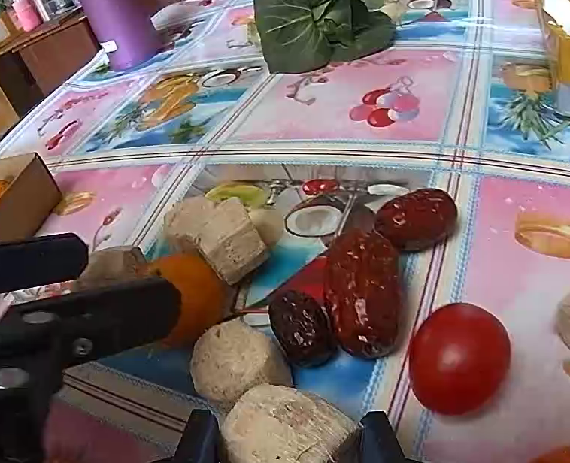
From the lens, the red tomato at pixel x=459, y=359 is about 4.4 inches away.
The orange at pixel x=198, y=295 is at a depth of 6.2 inches.
The front-to-back separation from the surface at x=496, y=331 back to the surface at x=429, y=198 is 2.0 inches.
Depth-wise, the surface at x=104, y=237 exceeds the surface at x=562, y=273 by 3.7 inches.
Measured in 3D, the distance from the red tomato at pixel x=459, y=359 to the orange at pixel x=198, y=295 is 3.5 inches.
The direct distance between the surface at x=104, y=237 and the surface at x=496, y=331 works out to 7.9 inches.
Depth comparison of the surface at x=447, y=267 and the surface at x=222, y=460: the farther is the surface at x=447, y=267.
